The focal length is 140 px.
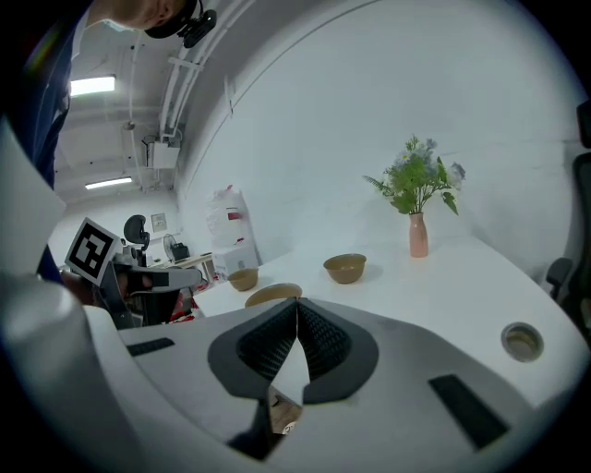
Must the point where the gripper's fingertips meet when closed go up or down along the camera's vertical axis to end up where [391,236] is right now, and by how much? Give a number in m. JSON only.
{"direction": "up", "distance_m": 0.035}

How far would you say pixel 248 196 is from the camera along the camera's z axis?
1094 millimetres

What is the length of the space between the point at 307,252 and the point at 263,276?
294 mm

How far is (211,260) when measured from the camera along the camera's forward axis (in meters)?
2.178

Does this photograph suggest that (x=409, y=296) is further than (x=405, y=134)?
No

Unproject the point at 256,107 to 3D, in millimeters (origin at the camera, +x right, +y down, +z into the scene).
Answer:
(-325, -977, 846)

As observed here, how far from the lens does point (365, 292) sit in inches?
11.19

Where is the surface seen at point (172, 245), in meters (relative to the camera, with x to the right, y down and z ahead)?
(-3.932, 0.393, 3.482)

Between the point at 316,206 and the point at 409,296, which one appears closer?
the point at 409,296

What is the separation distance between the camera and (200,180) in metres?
1.848

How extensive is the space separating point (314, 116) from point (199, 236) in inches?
112.85

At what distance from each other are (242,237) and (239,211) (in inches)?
9.32

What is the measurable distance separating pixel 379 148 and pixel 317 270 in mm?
551

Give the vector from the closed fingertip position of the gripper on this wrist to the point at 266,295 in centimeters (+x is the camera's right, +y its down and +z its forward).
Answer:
(-6.5, 9.1, 19.4)

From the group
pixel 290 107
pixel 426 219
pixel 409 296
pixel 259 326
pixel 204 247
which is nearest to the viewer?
pixel 259 326

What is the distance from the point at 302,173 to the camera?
0.736 metres

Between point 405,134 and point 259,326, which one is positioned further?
point 405,134

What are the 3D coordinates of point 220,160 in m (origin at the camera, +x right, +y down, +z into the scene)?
(-0.861, -0.804, 1.327)

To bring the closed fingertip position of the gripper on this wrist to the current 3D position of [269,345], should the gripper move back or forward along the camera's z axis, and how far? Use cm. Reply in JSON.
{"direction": "back", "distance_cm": 4.1}

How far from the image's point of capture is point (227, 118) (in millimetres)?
1118

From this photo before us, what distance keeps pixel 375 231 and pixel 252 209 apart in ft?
2.973

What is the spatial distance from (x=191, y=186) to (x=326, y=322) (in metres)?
3.188

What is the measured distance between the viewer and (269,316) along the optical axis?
0.244 ft

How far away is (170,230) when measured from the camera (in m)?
3.750

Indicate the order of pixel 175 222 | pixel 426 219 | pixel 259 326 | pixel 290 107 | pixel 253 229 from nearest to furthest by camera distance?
1. pixel 259 326
2. pixel 426 219
3. pixel 290 107
4. pixel 253 229
5. pixel 175 222

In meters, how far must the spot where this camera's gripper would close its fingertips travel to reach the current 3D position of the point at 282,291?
0.218

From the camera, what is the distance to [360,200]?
57.9 cm
